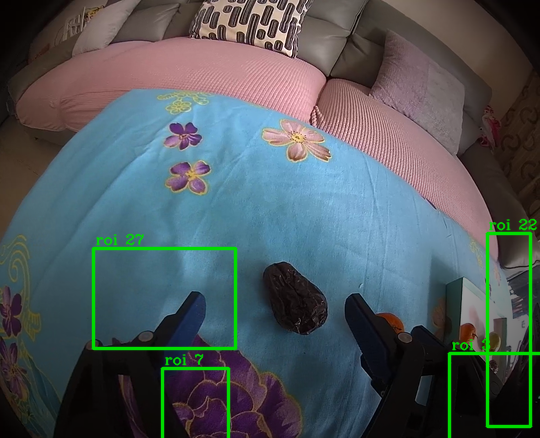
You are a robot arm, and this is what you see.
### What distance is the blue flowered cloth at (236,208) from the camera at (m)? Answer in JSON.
{"result_m": 0.173}

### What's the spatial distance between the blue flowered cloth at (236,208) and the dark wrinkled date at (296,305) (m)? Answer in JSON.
{"result_m": 0.094}

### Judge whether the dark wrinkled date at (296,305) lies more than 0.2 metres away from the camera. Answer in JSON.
{"result": false}

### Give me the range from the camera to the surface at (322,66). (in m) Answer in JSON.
{"result_m": 0.579}

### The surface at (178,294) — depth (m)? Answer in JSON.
{"result_m": 0.130}

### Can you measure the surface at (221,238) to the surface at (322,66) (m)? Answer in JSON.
{"result_m": 0.816}

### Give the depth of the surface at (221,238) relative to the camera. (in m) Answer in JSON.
{"result_m": 0.158}

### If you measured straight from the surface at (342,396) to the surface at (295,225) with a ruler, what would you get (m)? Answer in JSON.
{"result_m": 0.156}

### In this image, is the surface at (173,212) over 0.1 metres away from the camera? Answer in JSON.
{"result": true}

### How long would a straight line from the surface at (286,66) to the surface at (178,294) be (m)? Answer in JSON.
{"result_m": 0.581}

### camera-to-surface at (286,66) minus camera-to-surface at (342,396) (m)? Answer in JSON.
{"result_m": 0.288}

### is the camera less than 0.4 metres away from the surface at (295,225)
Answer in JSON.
{"result": true}

